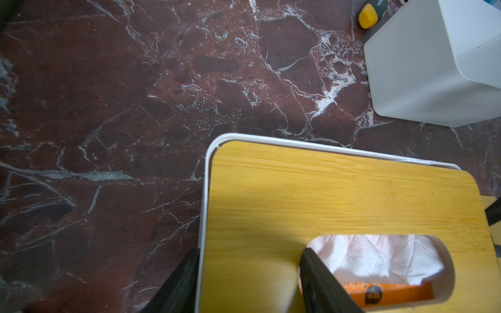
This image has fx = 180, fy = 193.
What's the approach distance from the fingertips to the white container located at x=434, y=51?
0.163 m.
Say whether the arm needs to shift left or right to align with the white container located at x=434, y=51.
Right.
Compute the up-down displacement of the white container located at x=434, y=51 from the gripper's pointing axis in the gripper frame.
0.097 m up.
